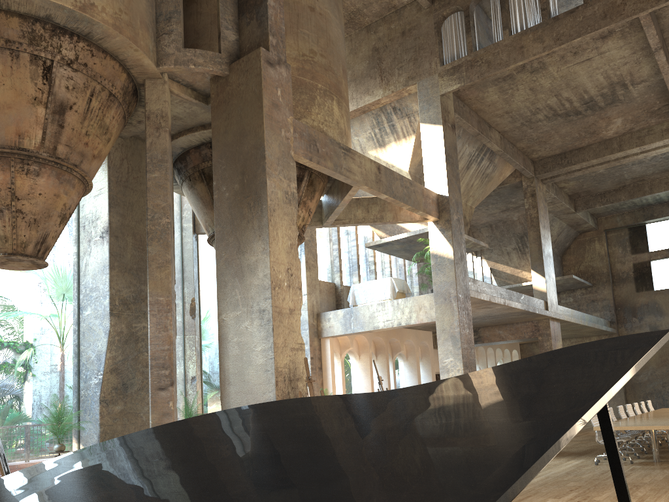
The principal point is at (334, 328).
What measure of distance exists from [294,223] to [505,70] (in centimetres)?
804

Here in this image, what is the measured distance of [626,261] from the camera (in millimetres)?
26628

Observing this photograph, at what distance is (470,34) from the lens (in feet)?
44.8

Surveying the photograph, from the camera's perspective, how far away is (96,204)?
10.1 meters

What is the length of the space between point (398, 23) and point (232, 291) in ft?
34.7

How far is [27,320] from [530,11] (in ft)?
128

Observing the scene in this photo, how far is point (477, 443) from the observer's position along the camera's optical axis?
0.70 metres

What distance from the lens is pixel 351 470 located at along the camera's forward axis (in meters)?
0.71

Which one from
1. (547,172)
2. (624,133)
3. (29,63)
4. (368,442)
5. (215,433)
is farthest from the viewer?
(547,172)

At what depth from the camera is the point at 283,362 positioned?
7598mm

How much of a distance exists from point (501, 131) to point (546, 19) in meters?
5.00

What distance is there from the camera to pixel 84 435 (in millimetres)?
9808

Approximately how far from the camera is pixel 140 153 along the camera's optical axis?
411 inches

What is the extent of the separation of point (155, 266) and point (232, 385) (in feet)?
6.54

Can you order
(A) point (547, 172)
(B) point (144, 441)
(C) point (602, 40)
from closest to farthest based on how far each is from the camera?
(B) point (144, 441) < (C) point (602, 40) < (A) point (547, 172)

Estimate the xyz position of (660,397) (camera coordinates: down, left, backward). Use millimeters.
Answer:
(3056, -14445, -25414)

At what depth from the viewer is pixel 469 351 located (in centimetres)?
1359

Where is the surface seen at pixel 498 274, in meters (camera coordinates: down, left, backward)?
(-2.54, -7.76, -27.12)

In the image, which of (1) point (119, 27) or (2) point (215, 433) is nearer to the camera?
(2) point (215, 433)

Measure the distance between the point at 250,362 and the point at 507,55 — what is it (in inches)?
390

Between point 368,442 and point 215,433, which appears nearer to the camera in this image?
point 368,442

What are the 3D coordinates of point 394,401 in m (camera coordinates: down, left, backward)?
(0.13, -0.11, -1.03)

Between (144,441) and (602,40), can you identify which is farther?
(602,40)
